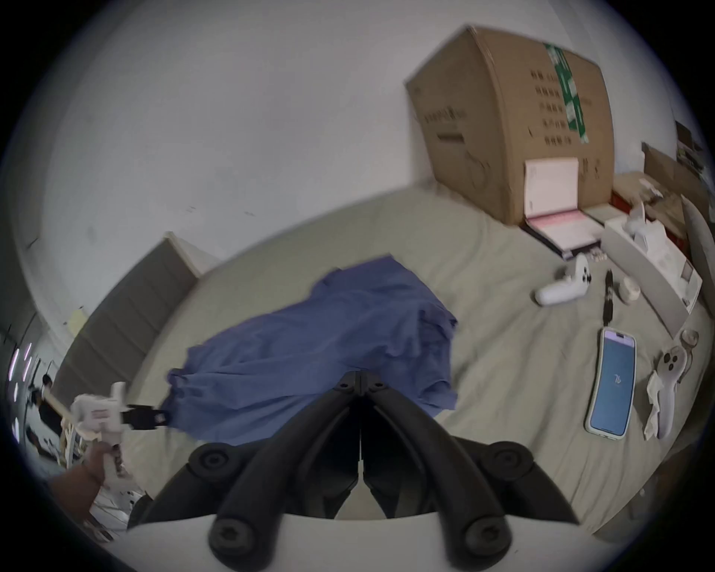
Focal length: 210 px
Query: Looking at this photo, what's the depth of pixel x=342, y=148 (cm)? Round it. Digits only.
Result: 82
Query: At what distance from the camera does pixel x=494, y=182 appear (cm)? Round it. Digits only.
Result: 42
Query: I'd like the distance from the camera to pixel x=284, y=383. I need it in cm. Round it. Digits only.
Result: 27
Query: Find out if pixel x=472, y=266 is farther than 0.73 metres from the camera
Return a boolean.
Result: False
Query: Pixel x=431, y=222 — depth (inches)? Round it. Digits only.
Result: 22
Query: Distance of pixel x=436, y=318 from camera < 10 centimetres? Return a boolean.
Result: False
